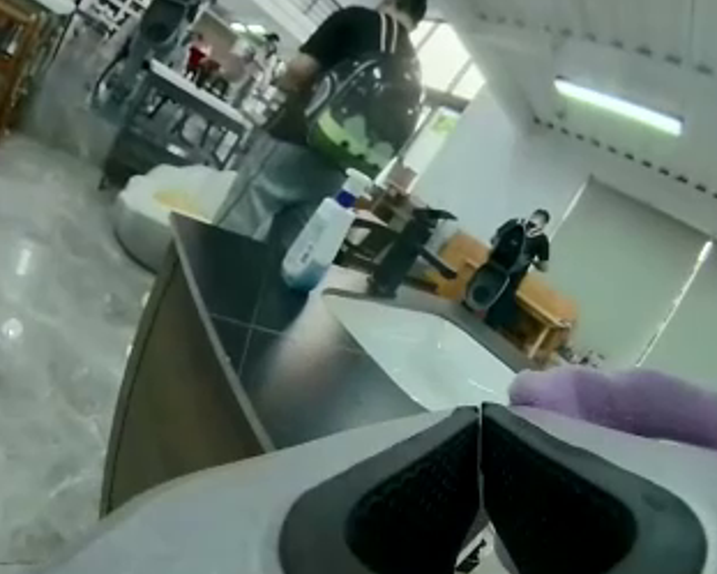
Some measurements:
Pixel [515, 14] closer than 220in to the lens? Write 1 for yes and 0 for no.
1

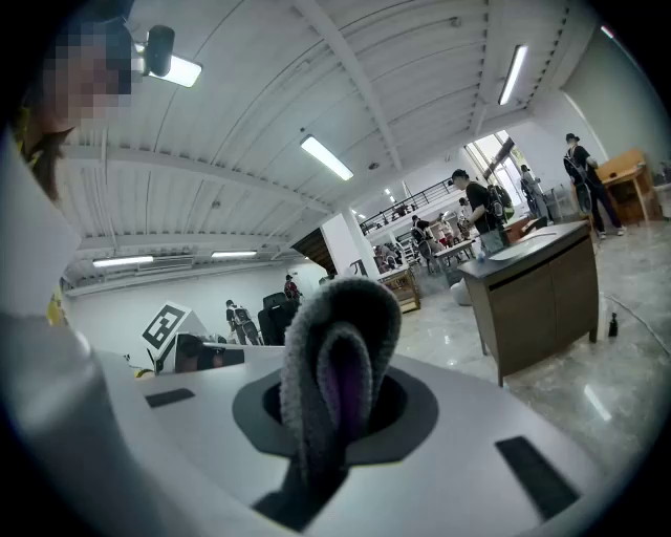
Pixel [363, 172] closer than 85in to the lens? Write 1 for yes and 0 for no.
0

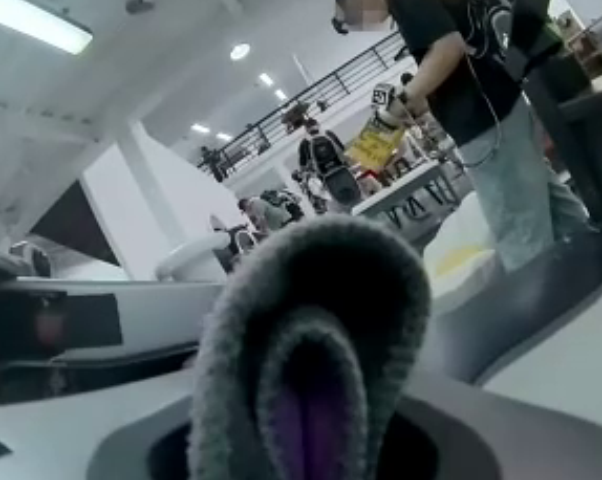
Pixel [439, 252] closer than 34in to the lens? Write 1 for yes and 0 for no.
0

